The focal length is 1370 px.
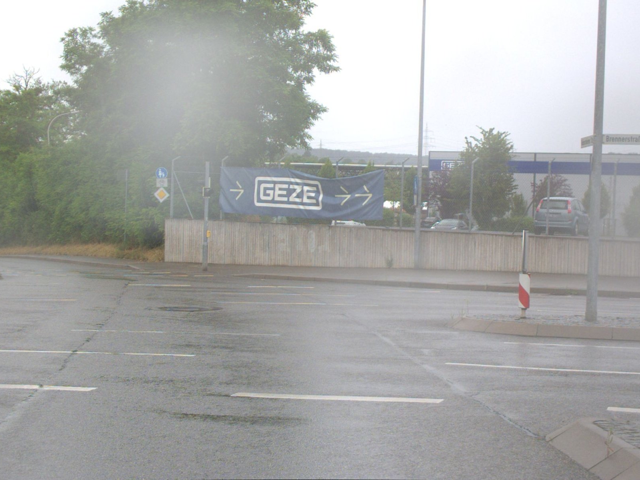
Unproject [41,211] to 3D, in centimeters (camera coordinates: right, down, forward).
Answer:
(-1622, -163, 7947)

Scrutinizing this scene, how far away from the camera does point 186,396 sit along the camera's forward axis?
38.4 feet

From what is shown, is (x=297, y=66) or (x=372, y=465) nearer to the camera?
(x=372, y=465)

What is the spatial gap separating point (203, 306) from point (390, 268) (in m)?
16.2

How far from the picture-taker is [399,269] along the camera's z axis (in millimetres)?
38708

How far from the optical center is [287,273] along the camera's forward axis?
121 ft

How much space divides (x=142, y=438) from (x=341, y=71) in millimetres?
41875

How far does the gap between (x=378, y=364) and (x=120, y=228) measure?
157ft

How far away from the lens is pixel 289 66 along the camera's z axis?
4811 centimetres

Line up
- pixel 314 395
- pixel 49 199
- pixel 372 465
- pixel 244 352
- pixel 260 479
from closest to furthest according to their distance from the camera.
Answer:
pixel 260 479 → pixel 372 465 → pixel 314 395 → pixel 244 352 → pixel 49 199

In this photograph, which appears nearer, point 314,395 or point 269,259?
point 314,395

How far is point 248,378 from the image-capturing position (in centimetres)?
1317

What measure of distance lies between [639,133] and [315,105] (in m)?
29.6

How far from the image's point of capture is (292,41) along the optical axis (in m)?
50.9

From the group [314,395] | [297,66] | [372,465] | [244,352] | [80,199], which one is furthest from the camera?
[80,199]

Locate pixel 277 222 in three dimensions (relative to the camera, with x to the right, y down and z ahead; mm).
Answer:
(-1366, -556, 43714)

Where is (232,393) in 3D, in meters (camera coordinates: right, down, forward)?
(-0.78, 1.36, 12.24)

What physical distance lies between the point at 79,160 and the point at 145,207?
1792 cm

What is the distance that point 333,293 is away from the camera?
2901cm

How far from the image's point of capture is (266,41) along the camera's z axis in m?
49.5

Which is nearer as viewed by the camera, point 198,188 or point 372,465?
point 372,465

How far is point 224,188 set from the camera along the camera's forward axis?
49.3 metres

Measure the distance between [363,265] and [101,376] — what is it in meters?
28.1
